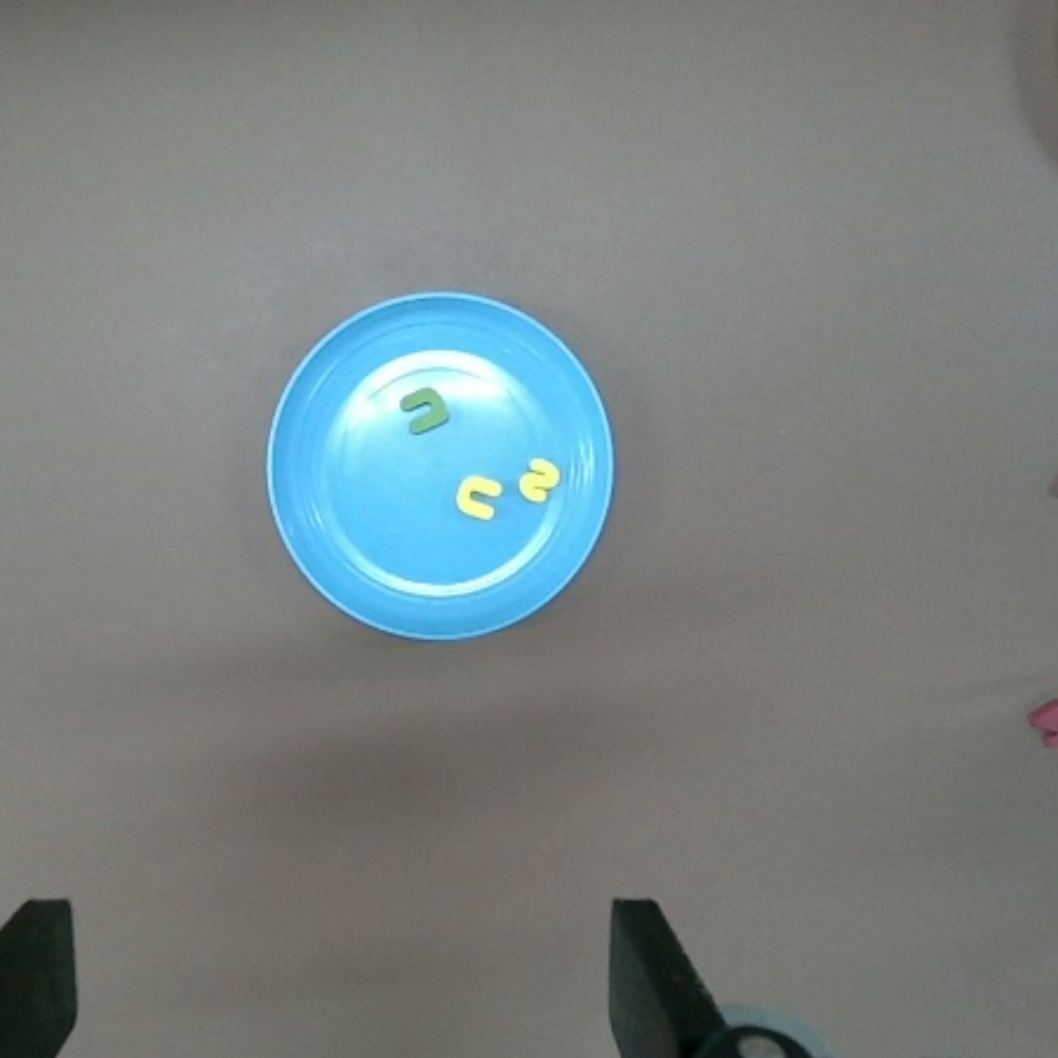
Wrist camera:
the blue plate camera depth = 0.533 metres
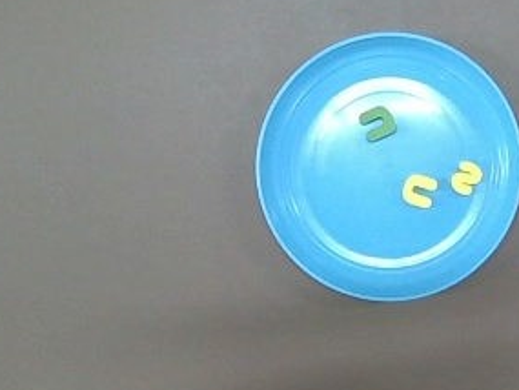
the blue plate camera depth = 0.534 metres
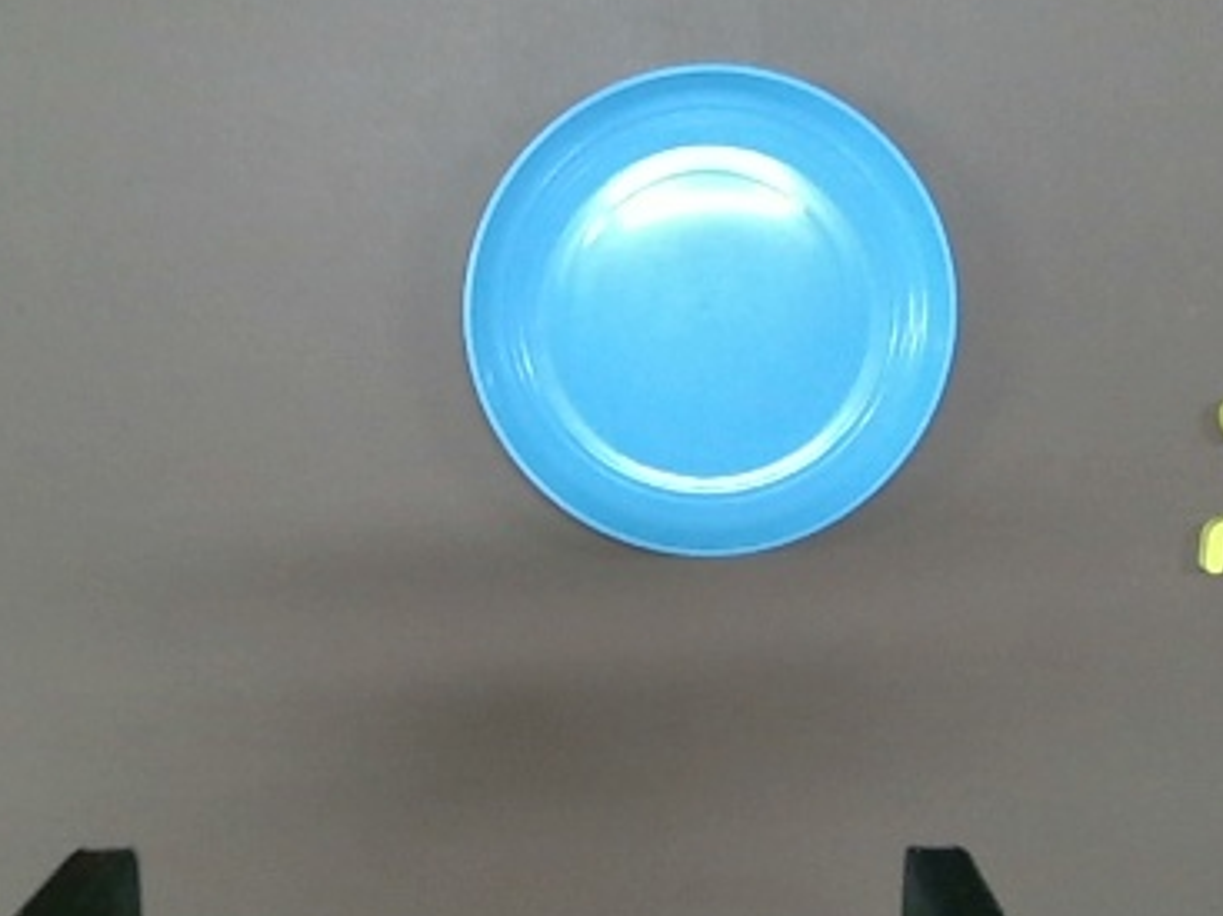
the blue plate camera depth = 0.534 metres
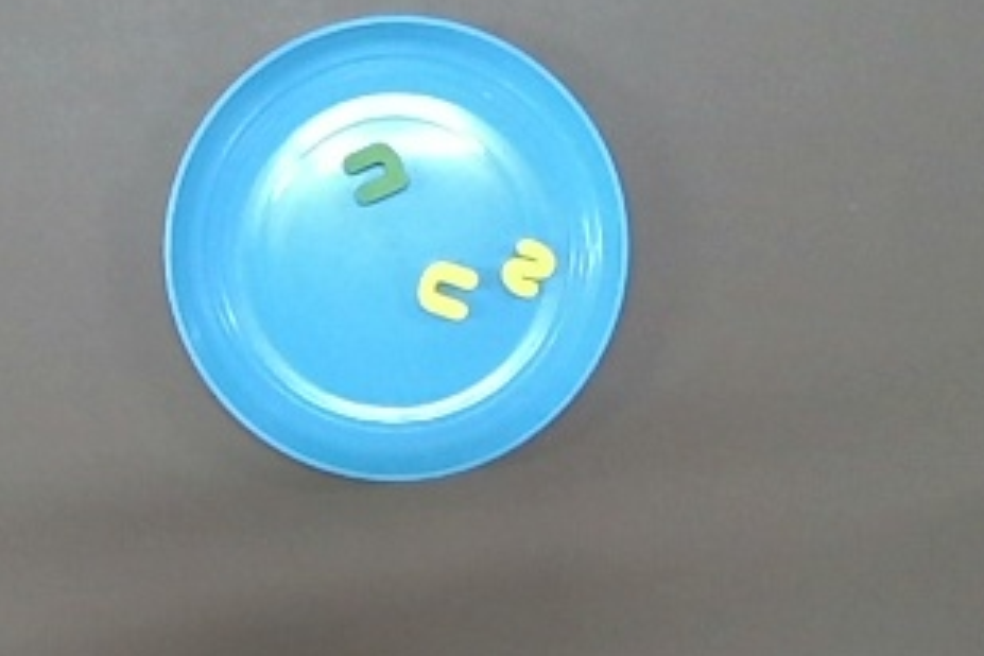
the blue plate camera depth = 0.540 metres
